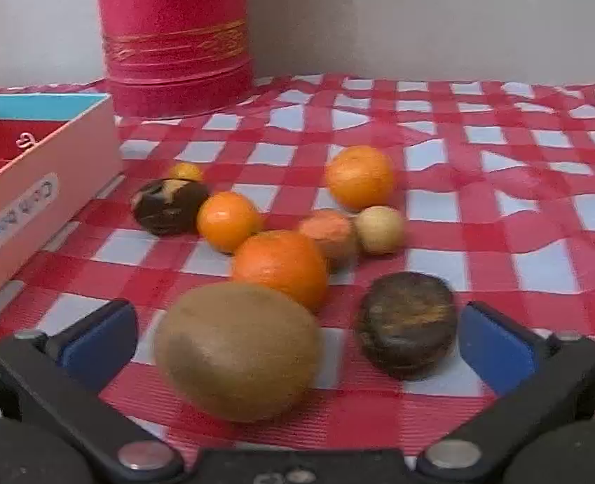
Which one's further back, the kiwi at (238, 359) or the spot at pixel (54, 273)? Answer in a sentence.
Comparing how far the kiwi at (238, 359) and the spot at pixel (54, 273) are from the camera, the farther is the spot at pixel (54, 273).

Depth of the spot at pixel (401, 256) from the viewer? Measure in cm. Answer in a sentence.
The distance between the lens and the spot at pixel (401, 256) is 26.6 cm.

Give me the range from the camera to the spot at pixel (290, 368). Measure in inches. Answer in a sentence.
The depth of the spot at pixel (290, 368) is 6.7 in.

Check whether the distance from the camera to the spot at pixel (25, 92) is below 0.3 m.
no

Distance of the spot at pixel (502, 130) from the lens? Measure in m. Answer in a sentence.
The camera sees the spot at pixel (502, 130) at a depth of 0.398 m.

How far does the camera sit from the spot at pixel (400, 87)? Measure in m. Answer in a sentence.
From the viewpoint of this photo, the spot at pixel (400, 87) is 0.501 m away.

